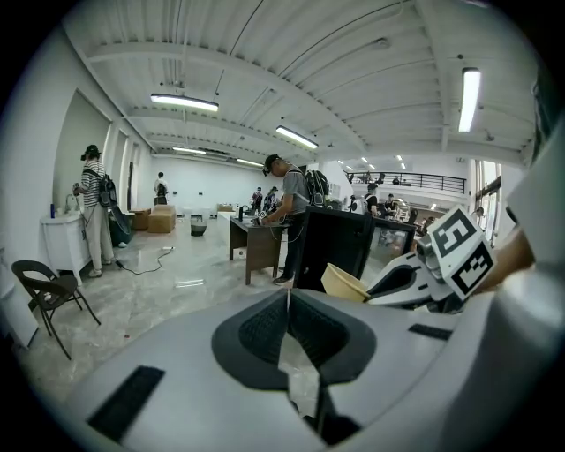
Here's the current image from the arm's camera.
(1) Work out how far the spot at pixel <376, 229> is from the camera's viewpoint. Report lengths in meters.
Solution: Approximately 0.549 meters
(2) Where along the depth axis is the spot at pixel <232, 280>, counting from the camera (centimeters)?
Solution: Approximately 160.8 centimeters
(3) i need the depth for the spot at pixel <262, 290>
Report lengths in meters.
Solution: Approximately 1.514 meters
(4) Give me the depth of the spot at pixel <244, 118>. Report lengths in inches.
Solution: Approximately 101.7 inches
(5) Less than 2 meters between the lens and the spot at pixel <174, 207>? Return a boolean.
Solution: False
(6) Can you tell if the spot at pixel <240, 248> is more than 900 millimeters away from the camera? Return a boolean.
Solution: True
